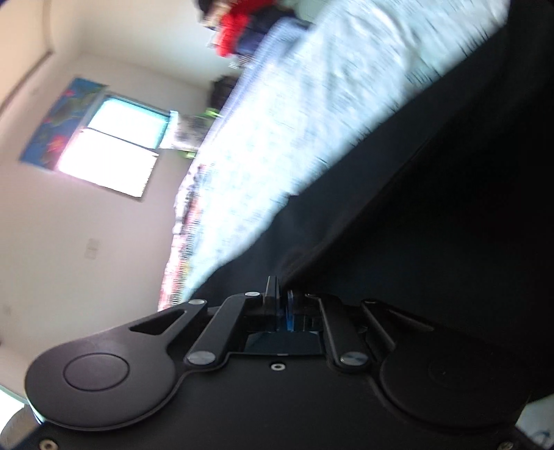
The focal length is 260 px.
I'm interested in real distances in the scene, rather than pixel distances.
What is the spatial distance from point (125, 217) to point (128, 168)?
0.527 metres

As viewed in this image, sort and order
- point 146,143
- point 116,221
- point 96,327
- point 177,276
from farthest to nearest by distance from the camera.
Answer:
point 146,143, point 116,221, point 96,327, point 177,276

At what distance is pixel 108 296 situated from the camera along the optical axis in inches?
73.79

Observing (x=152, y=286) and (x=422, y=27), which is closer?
(x=422, y=27)

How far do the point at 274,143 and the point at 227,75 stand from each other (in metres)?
2.884

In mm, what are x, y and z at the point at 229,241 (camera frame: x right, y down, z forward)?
(-94, 28, 461)

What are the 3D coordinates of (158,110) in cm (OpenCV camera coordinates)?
(-142.3, -134.0, 255.7)

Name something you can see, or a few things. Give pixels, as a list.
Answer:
- pants (432, 207)
- bright window (117, 145)

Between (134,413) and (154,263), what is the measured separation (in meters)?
2.448

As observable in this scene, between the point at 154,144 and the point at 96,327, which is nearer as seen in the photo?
the point at 96,327

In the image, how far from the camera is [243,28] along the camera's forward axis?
1447 millimetres

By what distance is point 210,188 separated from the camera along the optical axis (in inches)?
33.39

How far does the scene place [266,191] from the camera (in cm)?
37.5

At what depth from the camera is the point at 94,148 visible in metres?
2.101

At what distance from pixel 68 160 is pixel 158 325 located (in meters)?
2.911

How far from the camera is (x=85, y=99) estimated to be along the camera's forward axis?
2071mm

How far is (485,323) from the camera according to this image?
8.2 centimetres

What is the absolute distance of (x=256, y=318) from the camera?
0.303 feet
